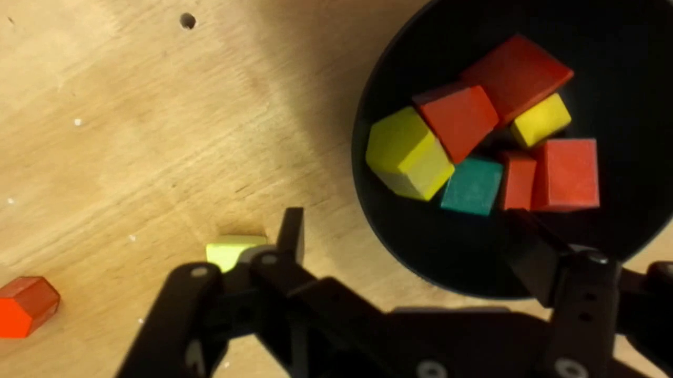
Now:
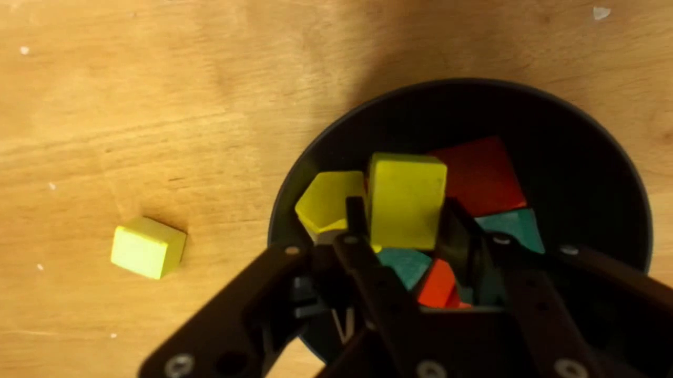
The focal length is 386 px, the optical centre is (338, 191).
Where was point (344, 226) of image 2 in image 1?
[417, 152]
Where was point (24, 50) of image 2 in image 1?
[77, 122]
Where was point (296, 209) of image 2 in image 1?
[367, 159]
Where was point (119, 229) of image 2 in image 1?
[209, 247]
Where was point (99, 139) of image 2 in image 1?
[163, 178]
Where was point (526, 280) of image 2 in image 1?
on the gripper
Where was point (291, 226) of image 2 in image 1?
[367, 176]
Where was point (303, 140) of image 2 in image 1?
[344, 109]
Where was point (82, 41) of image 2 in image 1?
[125, 94]
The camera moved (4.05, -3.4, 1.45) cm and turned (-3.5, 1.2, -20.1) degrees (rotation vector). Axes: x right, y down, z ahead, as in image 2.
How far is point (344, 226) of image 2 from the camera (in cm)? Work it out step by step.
In image 1: (417, 152)
Lens distortion: small
Corrected for the turn = (417, 152) rotated by (3.5, -1.2, 20.1) degrees = (422, 157)
Parallax in x = 422 − 344 = 78 px
Pixels from centre = 422 − 338 = 84 px
Depth = (focal length × move right − pixels from centre × move ahead) ÷ parallax = (386 × 4.05 − 84 × 1.45) ÷ 78 = (1563.3 − 121.8) ÷ 78 = 1441.5 ÷ 78 = 18.5 cm
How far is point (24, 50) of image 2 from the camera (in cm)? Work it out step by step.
In image 1: (77, 122)
Lens distortion: small
Corrected for the turn = (77, 122) rotated by (3.5, -1.2, 20.1) degrees = (105, 6)
Parallax in x = 105 − 24 = 81 px
Pixels from centre = 105 − 338 = -233 px
Depth = (focal length × move right − pixels from centre × move ahead) ÷ parallax = (386 × 4.05 − (-233) × 1.45) ÷ 81 = (1563.3 − (-337.85)) ÷ 81 = 1901.15 ÷ 81 = 23.5 cm
